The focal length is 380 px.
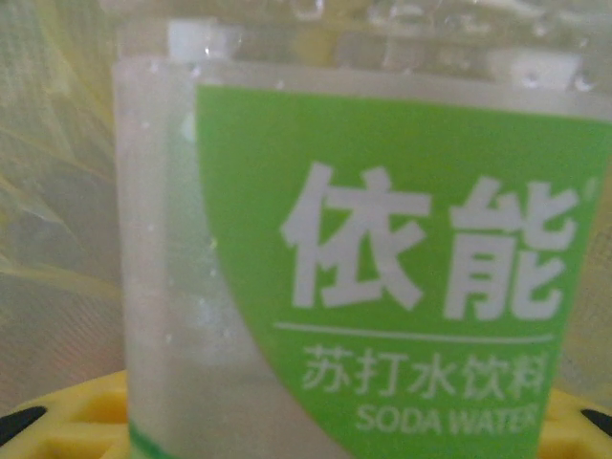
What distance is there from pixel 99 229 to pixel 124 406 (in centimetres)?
14.4

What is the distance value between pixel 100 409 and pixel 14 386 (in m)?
0.14

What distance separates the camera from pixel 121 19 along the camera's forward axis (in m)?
0.12

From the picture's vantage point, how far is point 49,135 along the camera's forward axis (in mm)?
142

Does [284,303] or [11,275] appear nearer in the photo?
[284,303]

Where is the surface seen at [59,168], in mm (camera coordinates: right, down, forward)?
(-103, -24, 153)

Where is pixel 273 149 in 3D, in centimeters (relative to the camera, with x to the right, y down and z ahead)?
(-0.5, -1.0, 5.0)

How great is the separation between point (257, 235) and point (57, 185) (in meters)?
0.15

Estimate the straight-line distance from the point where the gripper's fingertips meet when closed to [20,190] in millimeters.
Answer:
134

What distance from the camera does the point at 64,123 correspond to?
143 mm

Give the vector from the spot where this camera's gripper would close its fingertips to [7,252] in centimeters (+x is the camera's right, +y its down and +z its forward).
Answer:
(-12.1, -2.5, 5.4)

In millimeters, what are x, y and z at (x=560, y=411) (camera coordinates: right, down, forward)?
(43, 31, 63)

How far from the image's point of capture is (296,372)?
5.2 cm

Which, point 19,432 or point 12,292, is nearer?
point 19,432

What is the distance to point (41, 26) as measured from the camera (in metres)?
0.12

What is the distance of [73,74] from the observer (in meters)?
0.13

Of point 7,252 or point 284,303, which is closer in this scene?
point 284,303

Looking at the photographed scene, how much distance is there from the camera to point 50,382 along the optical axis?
0.17 meters

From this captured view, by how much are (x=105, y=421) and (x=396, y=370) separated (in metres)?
0.05

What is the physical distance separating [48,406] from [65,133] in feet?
0.39

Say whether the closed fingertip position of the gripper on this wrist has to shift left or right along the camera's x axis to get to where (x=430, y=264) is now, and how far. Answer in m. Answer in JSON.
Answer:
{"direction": "right", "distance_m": 0.016}

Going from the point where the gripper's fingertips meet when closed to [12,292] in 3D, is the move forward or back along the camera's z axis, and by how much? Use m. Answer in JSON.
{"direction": "forward", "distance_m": 0.060}

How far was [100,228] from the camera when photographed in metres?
0.18

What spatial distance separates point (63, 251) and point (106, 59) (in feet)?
0.30

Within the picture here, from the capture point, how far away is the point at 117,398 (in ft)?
0.21
